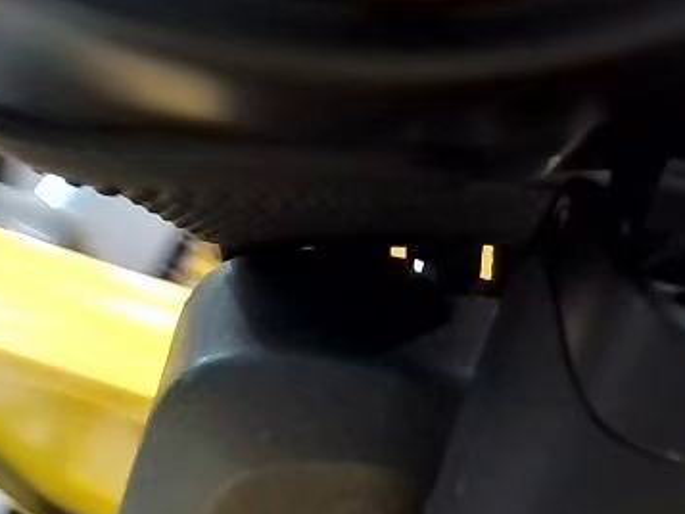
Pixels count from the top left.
[request] Would the spot at pixel (434, 344) be more than 2 inches from the camera in this shot? Write 1 for yes and 0 for no.
[reply] 1
[request] How far into the scene is the spot at pixel (446, 484), counting from the camera? Use a full sentence.
[reply] The scene depth at the spot at pixel (446, 484) is 2.7 inches.
[request] What's the camera's distance to the spot at pixel (235, 188)? Use a full sentence.
[reply] Along the camera's viewing axis, the spot at pixel (235, 188) is 2.6 inches out.
